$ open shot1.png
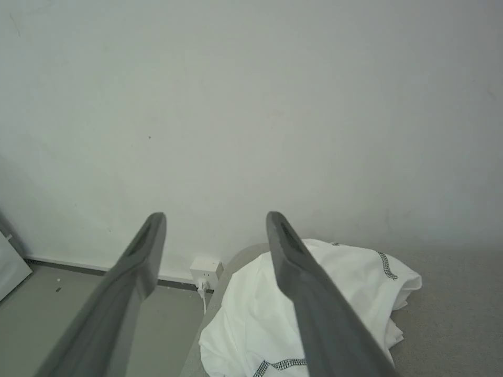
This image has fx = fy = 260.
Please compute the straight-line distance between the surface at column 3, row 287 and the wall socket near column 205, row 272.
approximately 36.5 inches
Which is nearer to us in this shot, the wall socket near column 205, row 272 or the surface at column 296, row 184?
the surface at column 296, row 184
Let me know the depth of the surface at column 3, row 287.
approximately 37.8 inches
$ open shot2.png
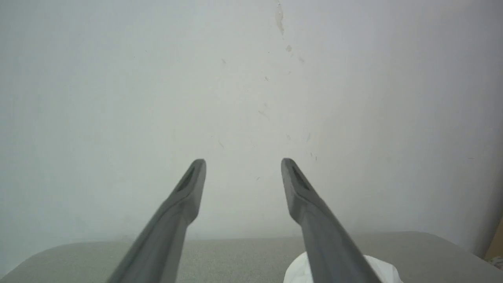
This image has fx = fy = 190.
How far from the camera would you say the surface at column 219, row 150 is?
approximately 21.4 inches
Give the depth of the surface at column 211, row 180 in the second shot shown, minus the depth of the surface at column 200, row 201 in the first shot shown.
-4.8 inches
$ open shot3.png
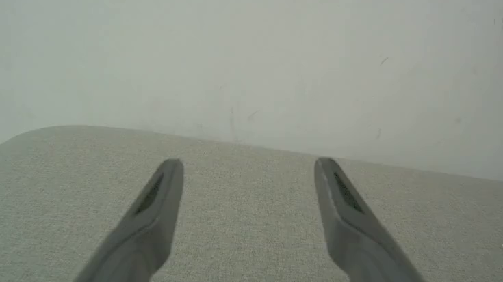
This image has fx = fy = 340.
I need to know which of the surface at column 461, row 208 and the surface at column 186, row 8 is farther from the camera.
the surface at column 186, row 8
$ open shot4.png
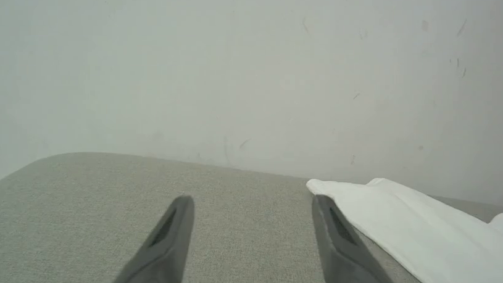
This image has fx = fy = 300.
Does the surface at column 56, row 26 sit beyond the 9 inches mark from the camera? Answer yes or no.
yes
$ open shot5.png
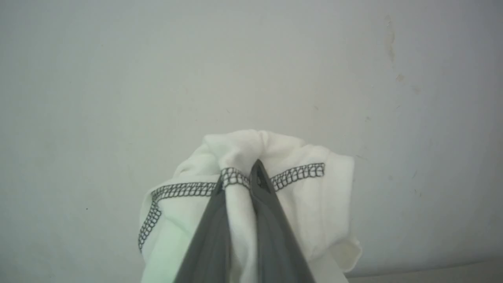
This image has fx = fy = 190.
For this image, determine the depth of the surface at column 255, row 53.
approximately 15.5 inches
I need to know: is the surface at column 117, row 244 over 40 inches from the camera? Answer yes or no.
no
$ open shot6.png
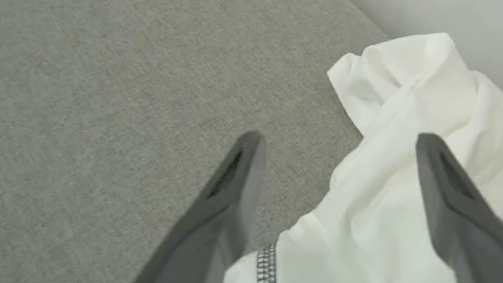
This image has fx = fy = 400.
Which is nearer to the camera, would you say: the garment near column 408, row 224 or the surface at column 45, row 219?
the garment near column 408, row 224
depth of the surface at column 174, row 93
approximately 9.6 inches
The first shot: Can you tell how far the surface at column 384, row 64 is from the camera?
approximately 16.4 inches
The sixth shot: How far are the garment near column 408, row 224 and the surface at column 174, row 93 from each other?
approximately 5.9 inches
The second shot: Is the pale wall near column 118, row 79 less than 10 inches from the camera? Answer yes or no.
no
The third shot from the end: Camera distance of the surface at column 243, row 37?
approximately 21.5 inches
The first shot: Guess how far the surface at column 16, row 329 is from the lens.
approximately 33.4 inches
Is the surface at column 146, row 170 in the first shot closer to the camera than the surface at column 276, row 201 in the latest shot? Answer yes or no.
no
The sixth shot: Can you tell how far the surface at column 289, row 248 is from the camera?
approximately 7.3 inches
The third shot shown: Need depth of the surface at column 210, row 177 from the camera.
approximately 14.8 inches
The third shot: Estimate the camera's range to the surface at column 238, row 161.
approximately 16.3 inches
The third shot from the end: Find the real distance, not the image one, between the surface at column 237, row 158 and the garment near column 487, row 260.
approximately 17.7 inches
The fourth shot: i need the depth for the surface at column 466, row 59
approximately 20.5 inches
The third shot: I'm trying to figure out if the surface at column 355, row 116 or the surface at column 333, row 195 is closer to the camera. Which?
the surface at column 333, row 195
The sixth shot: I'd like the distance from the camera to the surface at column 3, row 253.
approximately 8.1 inches
